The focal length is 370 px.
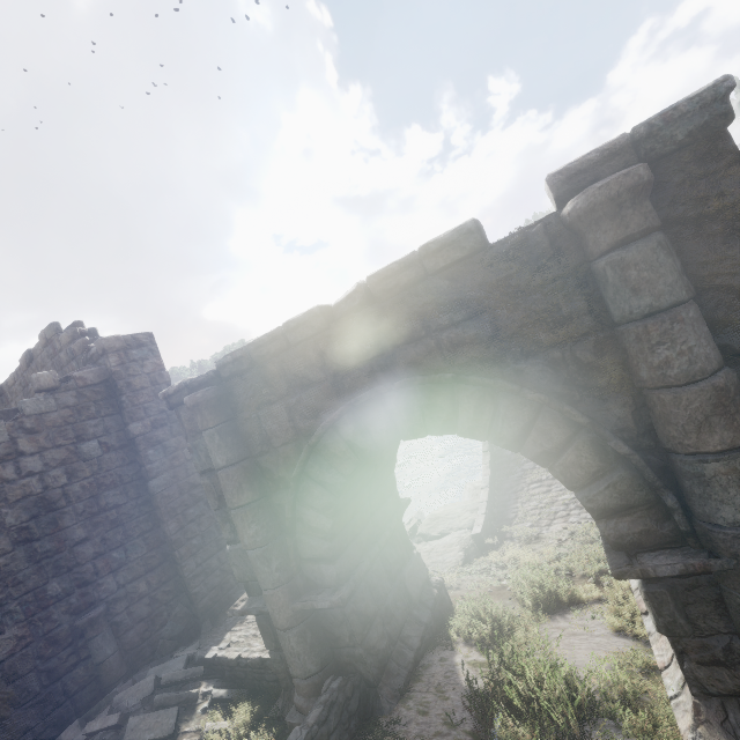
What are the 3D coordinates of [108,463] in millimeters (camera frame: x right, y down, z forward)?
(-6044, 2148, 8539)

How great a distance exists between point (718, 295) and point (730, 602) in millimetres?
2758

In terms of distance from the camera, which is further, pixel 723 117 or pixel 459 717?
pixel 459 717

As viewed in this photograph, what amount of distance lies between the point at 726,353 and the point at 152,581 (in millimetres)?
10860

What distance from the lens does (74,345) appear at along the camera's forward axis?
1016 cm

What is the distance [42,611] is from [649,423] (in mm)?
10289

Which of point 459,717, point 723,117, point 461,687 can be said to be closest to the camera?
point 723,117

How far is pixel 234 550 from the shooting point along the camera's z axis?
6.07m

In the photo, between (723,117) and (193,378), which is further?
(193,378)

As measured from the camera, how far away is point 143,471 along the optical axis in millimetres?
8953

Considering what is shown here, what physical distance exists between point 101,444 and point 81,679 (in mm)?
4491

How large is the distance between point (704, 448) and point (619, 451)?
63 cm

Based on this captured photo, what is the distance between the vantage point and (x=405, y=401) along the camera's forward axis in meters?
4.48

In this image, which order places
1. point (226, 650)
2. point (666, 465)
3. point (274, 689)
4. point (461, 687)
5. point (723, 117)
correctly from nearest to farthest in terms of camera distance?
point (723, 117)
point (666, 465)
point (461, 687)
point (274, 689)
point (226, 650)

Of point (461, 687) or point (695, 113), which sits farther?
point (461, 687)

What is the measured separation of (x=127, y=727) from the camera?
5.89 m

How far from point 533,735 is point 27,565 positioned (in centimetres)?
882

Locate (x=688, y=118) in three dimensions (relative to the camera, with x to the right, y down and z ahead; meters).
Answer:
(2.62, -2.07, 3.05)

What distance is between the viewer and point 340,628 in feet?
17.9

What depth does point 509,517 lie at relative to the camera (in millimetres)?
12859

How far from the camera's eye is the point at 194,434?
6.13 metres

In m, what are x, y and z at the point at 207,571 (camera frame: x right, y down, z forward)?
(-4.05, 5.03, 9.23)

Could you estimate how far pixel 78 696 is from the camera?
273 inches
